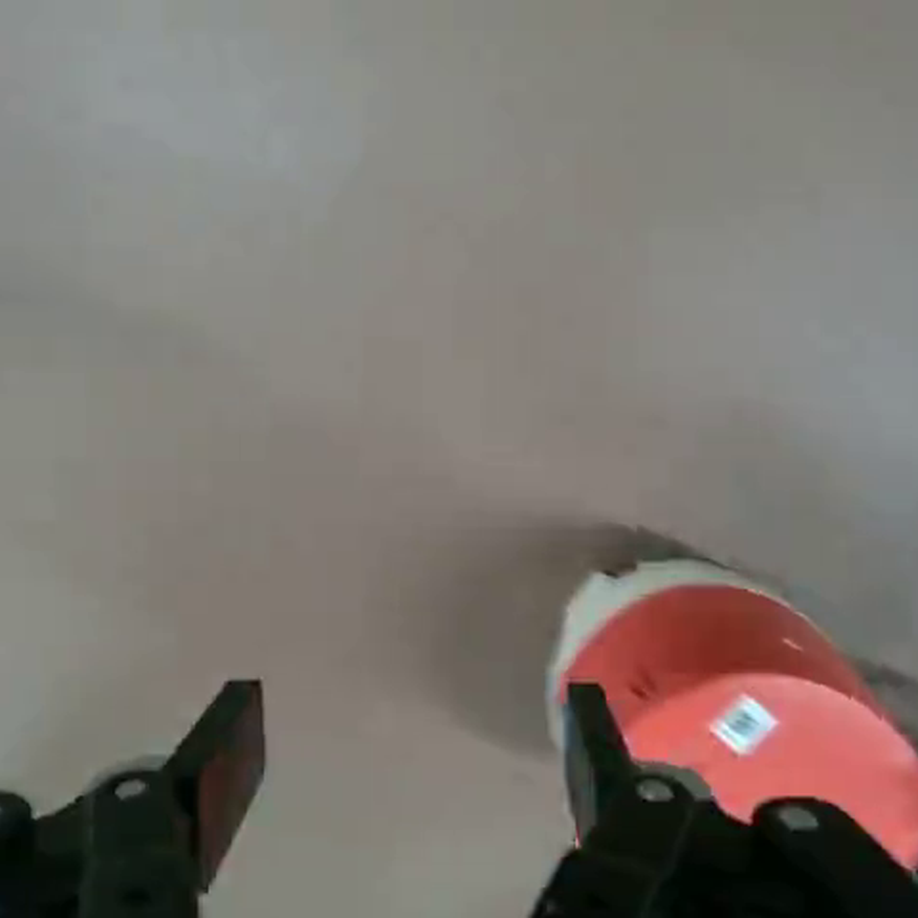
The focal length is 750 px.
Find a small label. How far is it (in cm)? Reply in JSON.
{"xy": [748, 721], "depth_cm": 36.7}
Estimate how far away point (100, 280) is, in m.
0.500
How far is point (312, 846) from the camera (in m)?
0.617
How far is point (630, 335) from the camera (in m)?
0.498
